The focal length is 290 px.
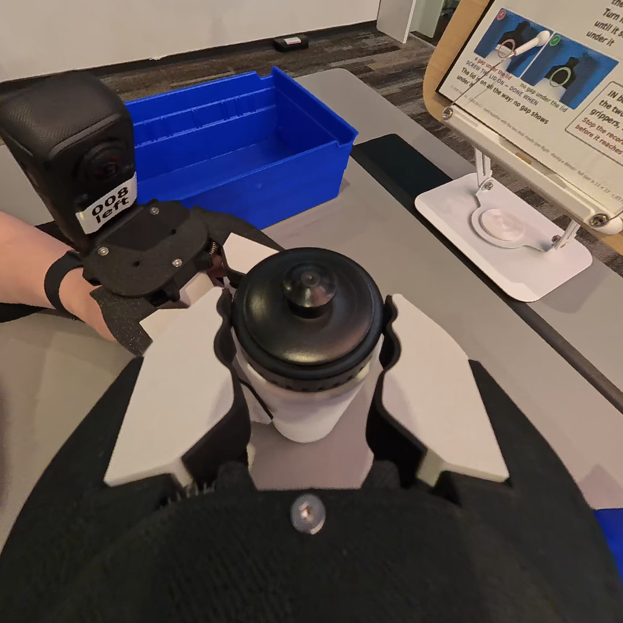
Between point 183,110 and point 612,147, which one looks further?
point 183,110

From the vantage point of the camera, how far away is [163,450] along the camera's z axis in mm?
64

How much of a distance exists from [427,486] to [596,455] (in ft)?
1.163

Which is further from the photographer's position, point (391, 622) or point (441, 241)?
point (441, 241)

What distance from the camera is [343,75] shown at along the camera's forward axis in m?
0.668

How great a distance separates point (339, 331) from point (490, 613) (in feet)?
0.271

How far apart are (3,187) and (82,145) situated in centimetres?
49.3

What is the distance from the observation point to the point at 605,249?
1.428 meters

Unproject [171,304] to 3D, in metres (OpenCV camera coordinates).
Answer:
(-0.090, -0.004, 0.191)

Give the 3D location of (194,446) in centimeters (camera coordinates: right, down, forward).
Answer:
(-2.6, 3.0, 6.5)

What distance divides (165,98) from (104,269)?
365 millimetres

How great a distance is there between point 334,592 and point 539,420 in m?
0.358

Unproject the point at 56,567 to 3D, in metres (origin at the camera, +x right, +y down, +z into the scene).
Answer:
(-0.041, 0.041, 0.048)

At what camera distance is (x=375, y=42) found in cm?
263.6

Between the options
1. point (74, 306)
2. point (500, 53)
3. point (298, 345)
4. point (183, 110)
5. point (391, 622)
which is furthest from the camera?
point (183, 110)

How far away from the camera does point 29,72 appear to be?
190.6 cm

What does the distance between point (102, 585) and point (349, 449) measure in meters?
0.267

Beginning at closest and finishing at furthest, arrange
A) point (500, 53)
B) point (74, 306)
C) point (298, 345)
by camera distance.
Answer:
1. point (298, 345)
2. point (74, 306)
3. point (500, 53)

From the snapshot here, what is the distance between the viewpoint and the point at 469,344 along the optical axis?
13.54 inches

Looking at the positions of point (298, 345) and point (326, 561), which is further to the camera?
point (298, 345)

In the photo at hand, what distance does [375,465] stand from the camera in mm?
61

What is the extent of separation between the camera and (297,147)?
0.494 meters

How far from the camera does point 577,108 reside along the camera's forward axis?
25.9 centimetres
